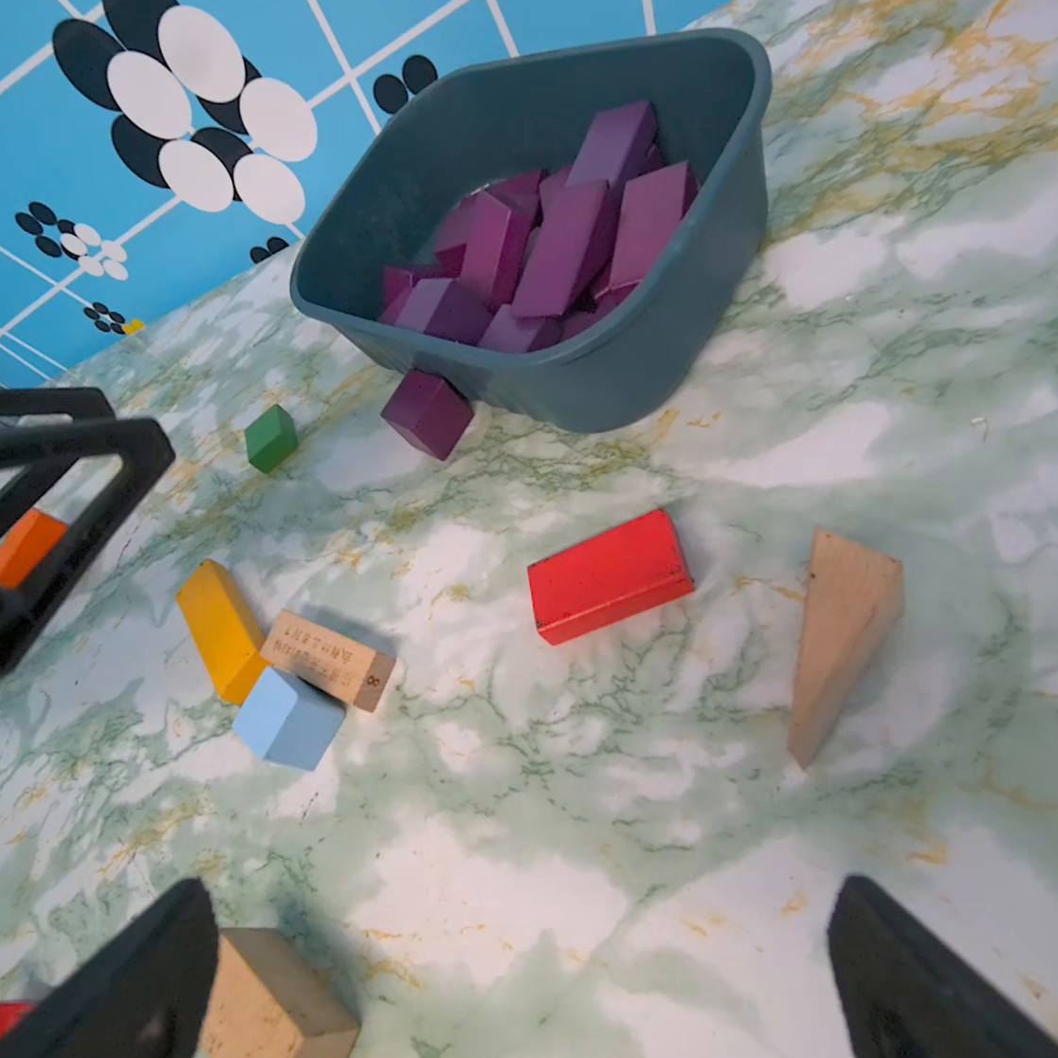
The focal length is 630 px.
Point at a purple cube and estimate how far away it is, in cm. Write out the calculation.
Location: (428, 411)
Edge pixels: (395, 391), (462, 435)
Size in pixels = √((462 - 395)² + (435 - 391)²) = 80 px
Physical size ≈ 3.9 cm
Distance from the camera = focal length × physical size / size in pixels = 630 × 3.9 / 80 = 30.7 cm
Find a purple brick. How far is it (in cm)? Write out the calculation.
Location: (574, 249)
Edge pixels: (544, 316), (601, 181)
Size in pixels = √((601 - 544)² + (316 - 181)²) = 147 px
Physical size ≈ 6.3 cm
Distance from the camera = focal length × physical size / size in pixels = 630 × 6.3 / 147 = 27.0 cm
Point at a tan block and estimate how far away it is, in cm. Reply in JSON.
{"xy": [282, 1031], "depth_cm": 20.9}
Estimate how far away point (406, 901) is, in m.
0.239
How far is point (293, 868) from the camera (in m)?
0.269
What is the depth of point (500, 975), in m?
0.212
